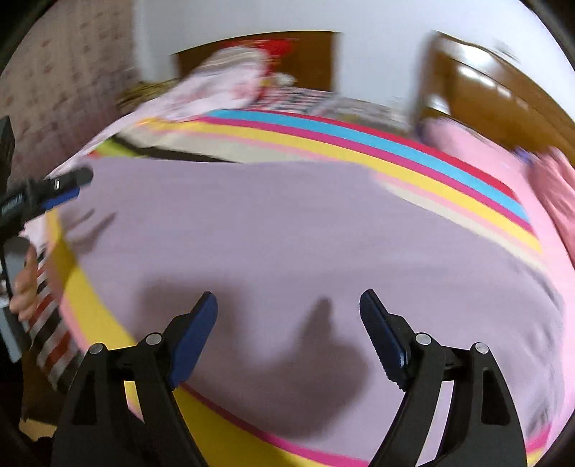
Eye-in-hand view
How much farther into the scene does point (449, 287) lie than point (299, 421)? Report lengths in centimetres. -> 5.3
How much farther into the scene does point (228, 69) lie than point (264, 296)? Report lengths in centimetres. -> 80.4
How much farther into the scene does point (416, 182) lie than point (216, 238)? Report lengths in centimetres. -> 7.5
